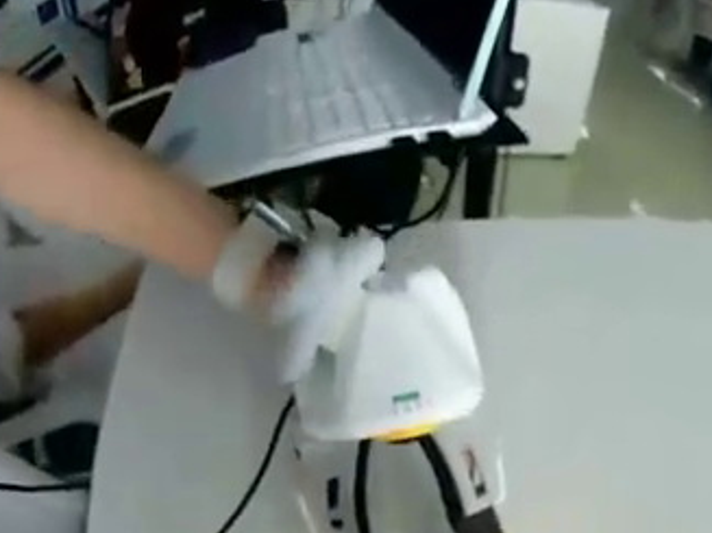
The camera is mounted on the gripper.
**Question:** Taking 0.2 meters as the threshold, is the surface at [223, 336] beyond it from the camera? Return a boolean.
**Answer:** true

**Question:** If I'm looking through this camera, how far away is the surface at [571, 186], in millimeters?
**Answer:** 1720

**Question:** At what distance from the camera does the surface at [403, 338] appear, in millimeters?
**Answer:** 152

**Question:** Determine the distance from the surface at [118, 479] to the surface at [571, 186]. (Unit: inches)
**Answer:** 72.5

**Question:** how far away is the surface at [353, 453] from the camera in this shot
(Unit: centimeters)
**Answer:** 20.2

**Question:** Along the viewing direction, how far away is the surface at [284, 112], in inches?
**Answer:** 13.3

